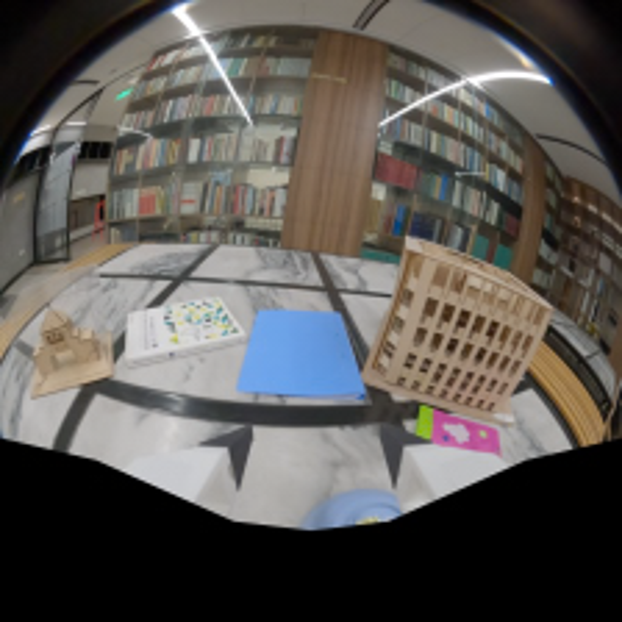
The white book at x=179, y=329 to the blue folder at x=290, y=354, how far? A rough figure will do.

269 mm

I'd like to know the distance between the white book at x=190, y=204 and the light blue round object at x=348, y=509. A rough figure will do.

2318 mm

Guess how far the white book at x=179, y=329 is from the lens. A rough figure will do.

509 mm

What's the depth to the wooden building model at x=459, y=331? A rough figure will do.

374 mm

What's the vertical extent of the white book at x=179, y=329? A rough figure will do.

23 mm

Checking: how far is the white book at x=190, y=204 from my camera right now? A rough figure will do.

1830 mm

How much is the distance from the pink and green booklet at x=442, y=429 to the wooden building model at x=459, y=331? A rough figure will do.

180 mm

